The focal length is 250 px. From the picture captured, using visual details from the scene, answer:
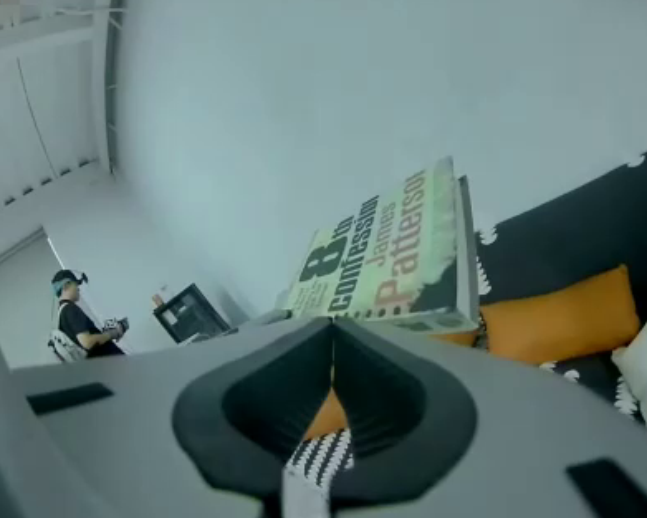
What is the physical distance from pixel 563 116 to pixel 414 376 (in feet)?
1.93

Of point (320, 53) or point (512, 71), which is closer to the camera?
point (512, 71)

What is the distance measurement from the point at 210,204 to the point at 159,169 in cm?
60.6

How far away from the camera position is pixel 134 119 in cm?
132.7

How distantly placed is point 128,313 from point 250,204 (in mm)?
2086

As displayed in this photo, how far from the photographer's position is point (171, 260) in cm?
240.8

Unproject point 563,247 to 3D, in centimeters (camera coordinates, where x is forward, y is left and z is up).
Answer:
(41.8, -52.3, -0.3)

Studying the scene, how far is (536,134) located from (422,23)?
0.34 metres

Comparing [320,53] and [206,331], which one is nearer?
[320,53]

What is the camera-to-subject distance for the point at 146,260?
2337 millimetres

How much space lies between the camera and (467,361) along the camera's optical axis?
0.245 ft

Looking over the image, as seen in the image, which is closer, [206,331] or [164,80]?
[164,80]

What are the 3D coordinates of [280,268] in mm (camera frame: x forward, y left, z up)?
(1309, 223, -54)

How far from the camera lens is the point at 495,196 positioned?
505 mm

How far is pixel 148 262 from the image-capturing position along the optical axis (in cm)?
234.0

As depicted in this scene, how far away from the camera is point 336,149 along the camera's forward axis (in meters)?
0.68

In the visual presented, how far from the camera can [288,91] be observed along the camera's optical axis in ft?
2.07

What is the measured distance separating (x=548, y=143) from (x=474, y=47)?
0.836ft

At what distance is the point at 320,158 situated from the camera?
72.9 cm

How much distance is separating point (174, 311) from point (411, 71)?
2106mm

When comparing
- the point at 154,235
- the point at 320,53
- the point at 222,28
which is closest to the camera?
the point at 320,53

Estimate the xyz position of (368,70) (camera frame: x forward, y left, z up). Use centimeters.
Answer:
(47.4, -10.4, 44.2)

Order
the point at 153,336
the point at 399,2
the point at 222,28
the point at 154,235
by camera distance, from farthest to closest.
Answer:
the point at 154,235, the point at 153,336, the point at 222,28, the point at 399,2
